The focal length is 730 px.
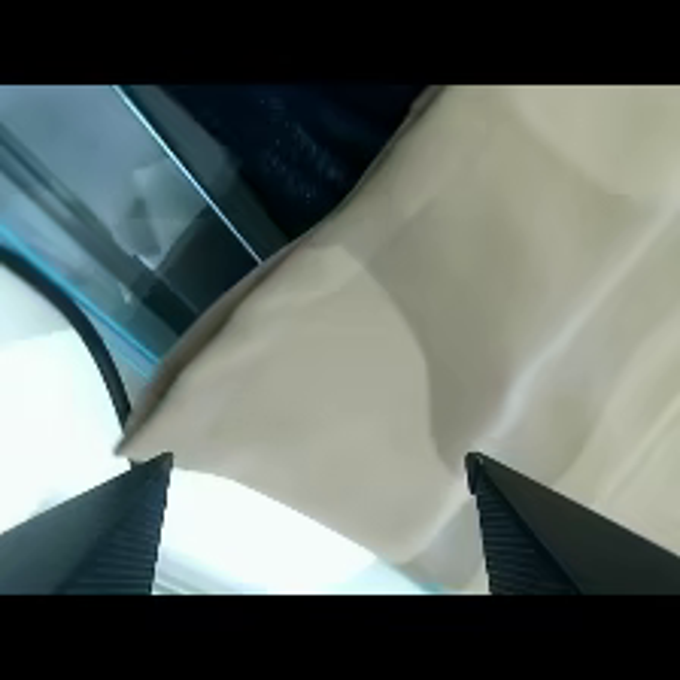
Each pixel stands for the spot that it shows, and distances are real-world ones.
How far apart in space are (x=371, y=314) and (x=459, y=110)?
6.6 centimetres

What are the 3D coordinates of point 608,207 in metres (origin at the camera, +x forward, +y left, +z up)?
(0.250, -0.100, 0.049)

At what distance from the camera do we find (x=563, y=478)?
0.34 meters

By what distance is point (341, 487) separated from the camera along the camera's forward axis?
0.881ft

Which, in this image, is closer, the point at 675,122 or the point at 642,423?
the point at 675,122

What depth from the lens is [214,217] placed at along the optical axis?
19.8 centimetres

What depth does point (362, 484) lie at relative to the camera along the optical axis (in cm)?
27.3

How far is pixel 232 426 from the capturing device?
0.750 feet

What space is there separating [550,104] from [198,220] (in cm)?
10.8

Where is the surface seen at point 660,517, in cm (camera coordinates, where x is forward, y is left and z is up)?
(39.6, -18.6, -9.0)

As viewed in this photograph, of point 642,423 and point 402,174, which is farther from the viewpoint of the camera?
point 642,423

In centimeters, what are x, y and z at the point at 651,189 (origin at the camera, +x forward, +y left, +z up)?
(25.1, -11.5, 5.6)

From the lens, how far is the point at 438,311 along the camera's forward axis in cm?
24.4

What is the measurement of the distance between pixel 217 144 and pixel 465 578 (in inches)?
9.92

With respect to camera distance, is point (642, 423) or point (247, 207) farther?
point (642, 423)

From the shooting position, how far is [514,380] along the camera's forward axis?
0.28 meters

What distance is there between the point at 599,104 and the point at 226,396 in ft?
0.47

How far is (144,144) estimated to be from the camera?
177 millimetres

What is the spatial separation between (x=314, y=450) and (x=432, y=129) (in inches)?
4.46

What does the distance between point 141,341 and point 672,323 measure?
0.22 m

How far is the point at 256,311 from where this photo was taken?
21.0 cm
